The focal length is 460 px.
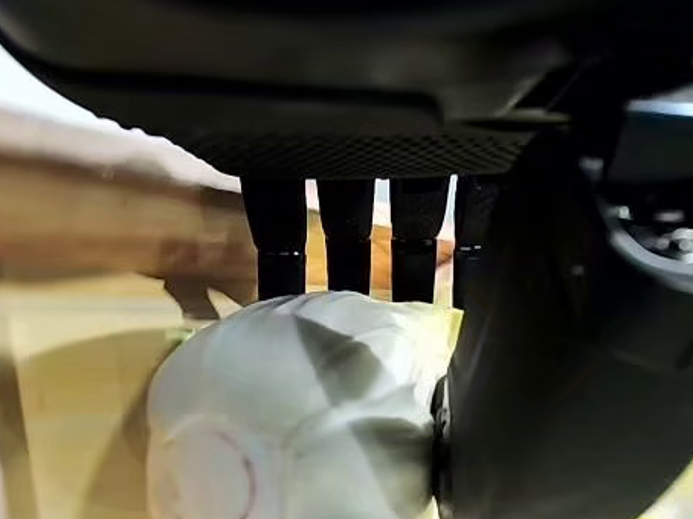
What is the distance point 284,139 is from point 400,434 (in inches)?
1.89

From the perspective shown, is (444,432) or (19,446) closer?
(444,432)

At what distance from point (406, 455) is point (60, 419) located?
0.279ft

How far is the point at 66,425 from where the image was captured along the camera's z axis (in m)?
0.108

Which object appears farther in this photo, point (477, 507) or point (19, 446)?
point (19, 446)

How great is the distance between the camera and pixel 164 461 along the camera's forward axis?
0.264ft

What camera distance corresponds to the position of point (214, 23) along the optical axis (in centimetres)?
4.6

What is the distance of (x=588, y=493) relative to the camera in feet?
0.186

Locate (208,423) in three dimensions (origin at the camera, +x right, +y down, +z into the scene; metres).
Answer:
(-0.024, 0.028, 0.078)

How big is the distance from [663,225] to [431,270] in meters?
0.110

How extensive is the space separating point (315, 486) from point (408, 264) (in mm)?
91

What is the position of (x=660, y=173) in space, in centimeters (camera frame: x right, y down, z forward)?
(3.0, -0.8, 4.4)

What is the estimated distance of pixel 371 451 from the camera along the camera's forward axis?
7.1cm

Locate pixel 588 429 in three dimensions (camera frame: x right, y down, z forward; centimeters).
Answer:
(2.7, 1.9, 4.9)

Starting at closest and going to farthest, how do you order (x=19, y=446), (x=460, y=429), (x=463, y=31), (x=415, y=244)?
(x=463, y=31), (x=460, y=429), (x=19, y=446), (x=415, y=244)

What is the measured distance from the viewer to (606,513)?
5.9 centimetres

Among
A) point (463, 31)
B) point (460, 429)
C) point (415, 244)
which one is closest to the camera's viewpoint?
point (463, 31)

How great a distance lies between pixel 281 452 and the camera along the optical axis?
0.073 metres

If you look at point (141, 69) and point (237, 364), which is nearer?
point (141, 69)

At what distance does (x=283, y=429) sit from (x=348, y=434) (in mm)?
11

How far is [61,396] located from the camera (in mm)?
112

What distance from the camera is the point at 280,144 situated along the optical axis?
6.9cm

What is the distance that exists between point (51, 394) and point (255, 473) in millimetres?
67
